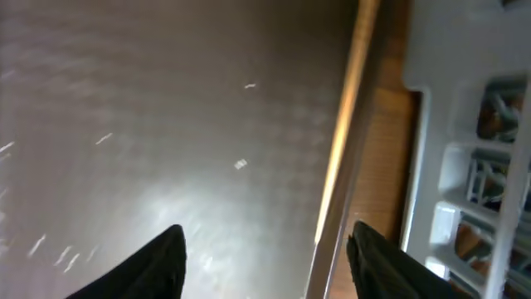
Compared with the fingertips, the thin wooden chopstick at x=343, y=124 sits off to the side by 6.5 centimetres to the right.
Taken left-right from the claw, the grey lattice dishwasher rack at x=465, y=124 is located 12.5 centimetres to the right.
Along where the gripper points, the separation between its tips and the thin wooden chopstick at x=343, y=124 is 13.6 centimetres.
